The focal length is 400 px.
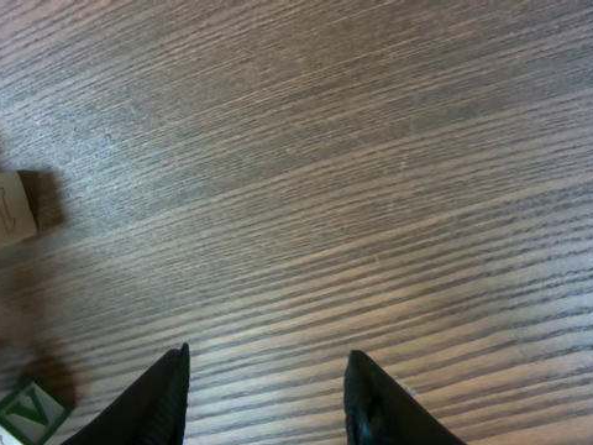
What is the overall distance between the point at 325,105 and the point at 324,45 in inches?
0.84

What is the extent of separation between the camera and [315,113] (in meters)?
0.15

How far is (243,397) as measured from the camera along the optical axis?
0.19 m

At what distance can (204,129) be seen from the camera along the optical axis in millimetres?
158

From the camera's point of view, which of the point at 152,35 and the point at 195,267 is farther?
the point at 195,267

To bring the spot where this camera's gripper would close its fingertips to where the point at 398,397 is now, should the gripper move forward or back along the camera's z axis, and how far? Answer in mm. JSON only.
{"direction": "back", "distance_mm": 24}

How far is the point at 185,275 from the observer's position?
175mm

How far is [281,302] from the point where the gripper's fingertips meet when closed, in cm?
7.9

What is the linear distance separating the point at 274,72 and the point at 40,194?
0.386 feet

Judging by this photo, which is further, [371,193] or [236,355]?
[236,355]

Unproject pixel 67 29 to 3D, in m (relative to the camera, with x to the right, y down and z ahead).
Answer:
(-0.091, -0.077, 0.152)

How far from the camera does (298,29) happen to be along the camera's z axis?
0.14 metres

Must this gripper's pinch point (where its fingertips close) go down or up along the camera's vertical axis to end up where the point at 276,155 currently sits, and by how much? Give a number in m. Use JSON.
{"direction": "up", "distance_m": 0.061}

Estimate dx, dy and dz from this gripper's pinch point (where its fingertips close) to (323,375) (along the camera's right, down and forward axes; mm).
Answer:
(19, 34, 87)

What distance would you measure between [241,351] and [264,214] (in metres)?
0.07

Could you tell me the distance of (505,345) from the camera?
17.0cm

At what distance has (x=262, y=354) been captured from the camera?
0.18 m

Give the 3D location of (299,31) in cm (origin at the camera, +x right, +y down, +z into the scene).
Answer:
(0.1, -6.9, 14.6)

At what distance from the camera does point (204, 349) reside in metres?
0.18

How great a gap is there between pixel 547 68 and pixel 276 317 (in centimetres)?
13.8

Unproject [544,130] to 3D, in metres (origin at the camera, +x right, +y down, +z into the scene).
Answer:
(0.087, -0.033, 0.147)

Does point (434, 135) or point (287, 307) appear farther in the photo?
point (287, 307)

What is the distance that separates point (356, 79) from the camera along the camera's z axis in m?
0.15

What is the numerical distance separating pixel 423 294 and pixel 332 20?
0.11 m

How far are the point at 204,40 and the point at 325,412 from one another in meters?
0.17
